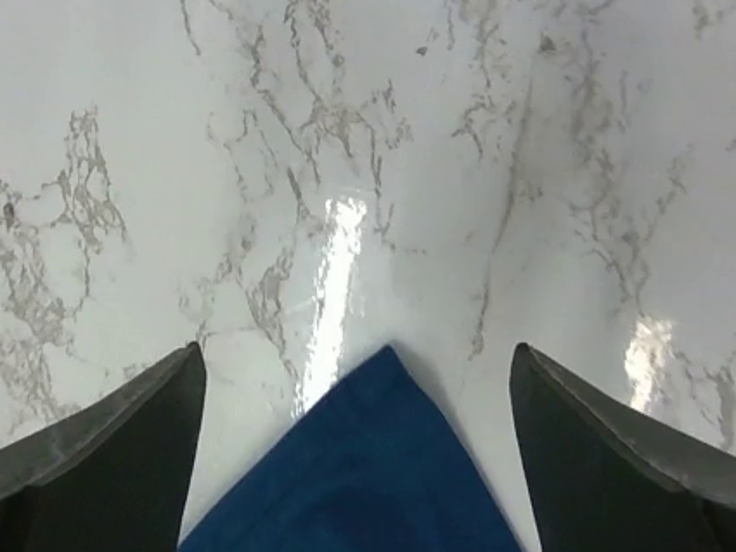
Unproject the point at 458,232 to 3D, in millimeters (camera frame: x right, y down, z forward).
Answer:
(28, -14, 214)

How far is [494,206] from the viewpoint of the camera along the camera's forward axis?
209 mm

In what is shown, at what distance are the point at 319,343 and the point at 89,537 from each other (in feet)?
0.485

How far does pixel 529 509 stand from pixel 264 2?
0.613ft

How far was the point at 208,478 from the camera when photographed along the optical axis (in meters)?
0.255

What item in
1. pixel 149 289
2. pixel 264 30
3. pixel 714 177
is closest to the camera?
pixel 714 177

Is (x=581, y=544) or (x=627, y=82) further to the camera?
(x=627, y=82)

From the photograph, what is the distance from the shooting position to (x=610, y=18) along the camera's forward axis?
0.627 feet

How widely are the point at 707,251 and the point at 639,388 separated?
46 mm

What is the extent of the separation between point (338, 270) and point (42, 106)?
127 mm

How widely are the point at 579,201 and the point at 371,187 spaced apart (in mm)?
64

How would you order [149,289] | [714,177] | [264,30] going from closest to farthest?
1. [714,177]
2. [264,30]
3. [149,289]

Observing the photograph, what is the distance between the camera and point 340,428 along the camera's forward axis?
0.762ft

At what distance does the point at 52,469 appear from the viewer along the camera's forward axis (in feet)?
0.271

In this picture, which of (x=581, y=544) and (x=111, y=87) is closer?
(x=581, y=544)

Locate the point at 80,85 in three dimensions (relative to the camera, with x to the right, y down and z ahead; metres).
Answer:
(-0.103, -0.068, 0.240)

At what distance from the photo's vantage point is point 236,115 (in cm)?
22.6

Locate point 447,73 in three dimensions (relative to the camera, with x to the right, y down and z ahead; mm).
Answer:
(24, -62, 206)

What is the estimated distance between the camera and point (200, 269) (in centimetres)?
24.0

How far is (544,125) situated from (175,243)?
132mm

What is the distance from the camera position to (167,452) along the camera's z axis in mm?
119

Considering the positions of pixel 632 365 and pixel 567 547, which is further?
pixel 632 365

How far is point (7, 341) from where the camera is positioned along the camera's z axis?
0.884 ft
